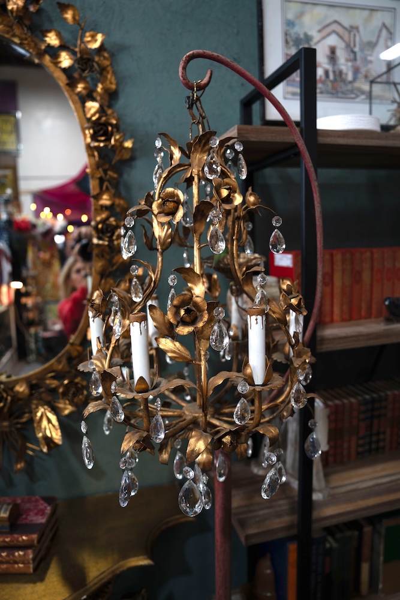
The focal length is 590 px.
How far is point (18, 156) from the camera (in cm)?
121.8
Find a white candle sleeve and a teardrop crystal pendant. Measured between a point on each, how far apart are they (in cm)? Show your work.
White candle sleeve: pixel (256, 343), depth ≈ 82.2 cm
Teardrop crystal pendant: pixel (190, 499), depth ≈ 82.5 cm
Gap across the image ≈ 23.7 cm
Depth gap = 82.5 − 82.2 = 0.3 cm
Total distance = √(gap across the image² + depth gap²) = √(23.7² + 0.3²) = 23.7 cm
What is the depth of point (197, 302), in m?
0.794
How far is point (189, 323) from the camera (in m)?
0.803
